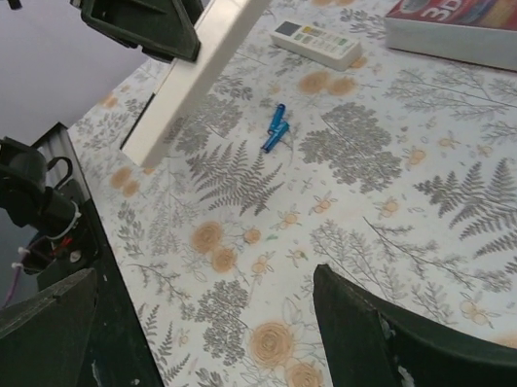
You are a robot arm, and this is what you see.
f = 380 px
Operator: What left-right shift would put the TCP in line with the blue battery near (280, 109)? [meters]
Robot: Right: 0.088 m
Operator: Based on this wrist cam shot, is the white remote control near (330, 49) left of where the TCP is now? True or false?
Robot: False
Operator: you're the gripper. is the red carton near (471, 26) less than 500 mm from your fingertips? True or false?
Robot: True
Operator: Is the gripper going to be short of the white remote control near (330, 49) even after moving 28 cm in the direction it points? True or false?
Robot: True
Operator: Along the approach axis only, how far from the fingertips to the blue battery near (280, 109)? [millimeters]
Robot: Approx. 332 mm
